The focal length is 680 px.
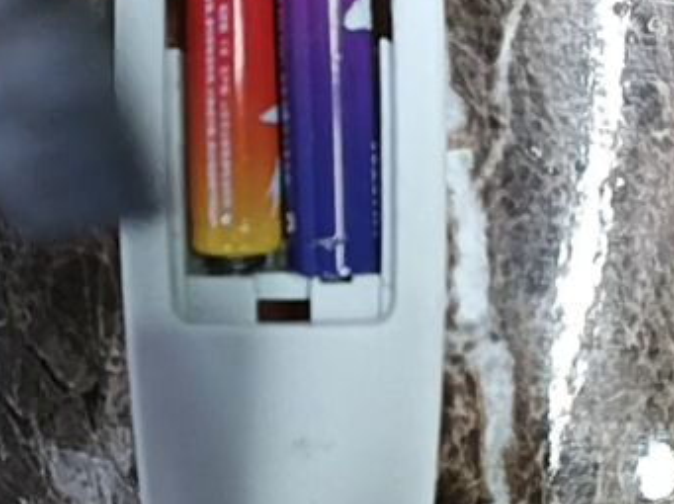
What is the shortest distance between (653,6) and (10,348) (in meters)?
0.108

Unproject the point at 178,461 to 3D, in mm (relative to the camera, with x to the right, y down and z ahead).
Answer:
(-18, 24, 74)

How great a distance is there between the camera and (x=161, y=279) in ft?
0.233

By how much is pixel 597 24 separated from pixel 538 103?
0.014m

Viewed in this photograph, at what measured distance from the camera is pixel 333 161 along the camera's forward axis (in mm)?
70

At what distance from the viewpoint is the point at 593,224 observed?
0.089 m

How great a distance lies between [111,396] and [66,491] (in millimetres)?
21

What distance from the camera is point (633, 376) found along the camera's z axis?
0.092 m

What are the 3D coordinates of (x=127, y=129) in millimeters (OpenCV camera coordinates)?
(-22, -13, 69)

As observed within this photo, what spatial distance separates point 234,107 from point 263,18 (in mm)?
10

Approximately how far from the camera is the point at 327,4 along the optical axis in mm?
66

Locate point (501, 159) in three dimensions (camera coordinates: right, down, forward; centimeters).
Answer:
(2.2, -1.2, 8.9)

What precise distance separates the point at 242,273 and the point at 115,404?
0.130 ft

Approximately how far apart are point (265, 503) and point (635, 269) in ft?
0.192

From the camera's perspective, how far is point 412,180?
70mm

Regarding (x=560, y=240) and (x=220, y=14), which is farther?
(x=560, y=240)

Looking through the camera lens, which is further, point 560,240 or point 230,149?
point 560,240

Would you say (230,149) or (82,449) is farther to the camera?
(82,449)

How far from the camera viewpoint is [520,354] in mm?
93

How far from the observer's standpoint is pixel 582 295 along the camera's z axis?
3.58 inches

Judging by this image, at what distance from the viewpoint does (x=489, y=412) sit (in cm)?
9.4
